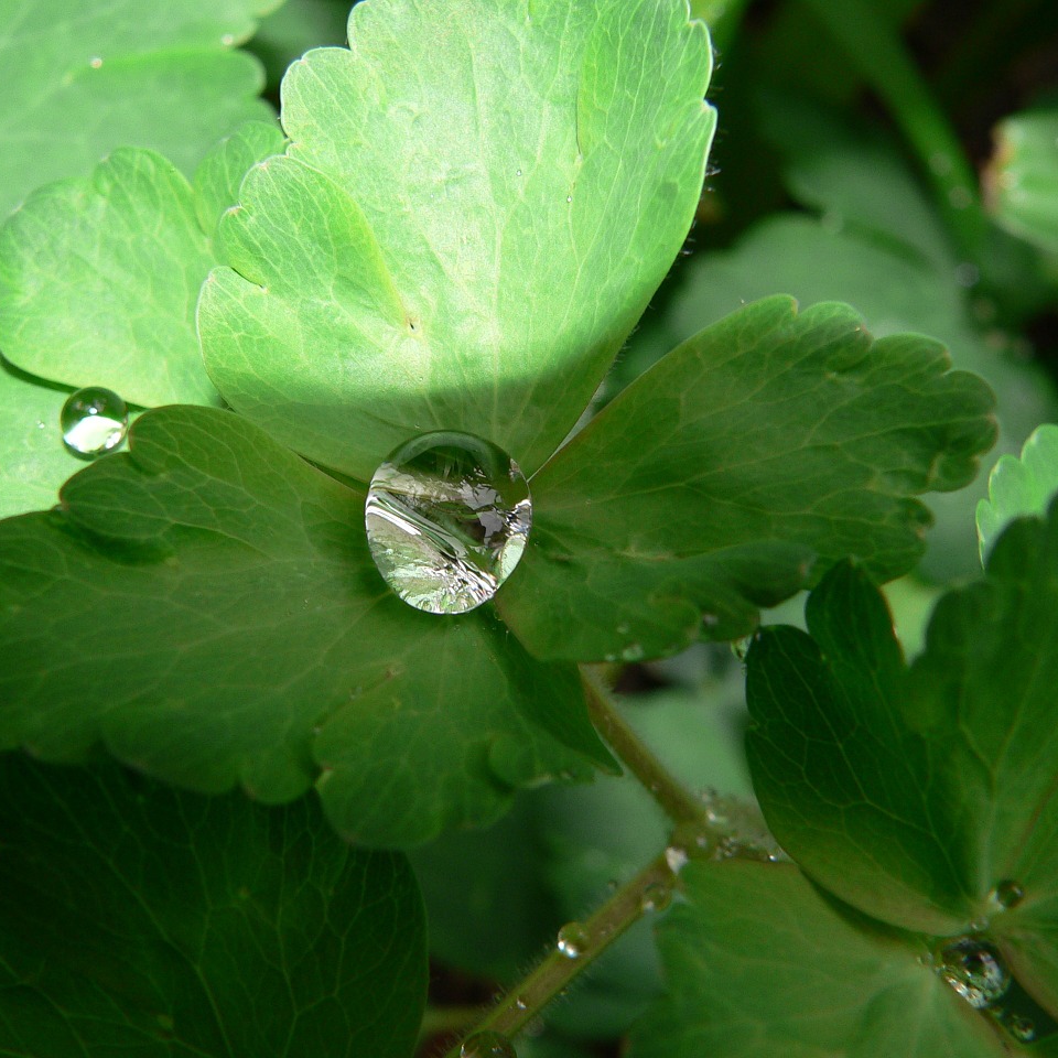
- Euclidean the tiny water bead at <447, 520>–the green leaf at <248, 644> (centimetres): 0.8
